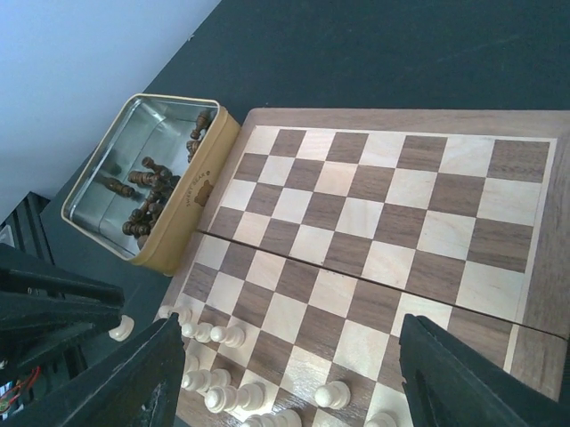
how far to strafe and how far to raise or lower to aim at the pawn at <333, 396>
No need to be exact.
right 1 in, down 4 in
Is the gripper going to be short of the pawn at <333, 396> even after moving 2 in in the direction it points?
yes
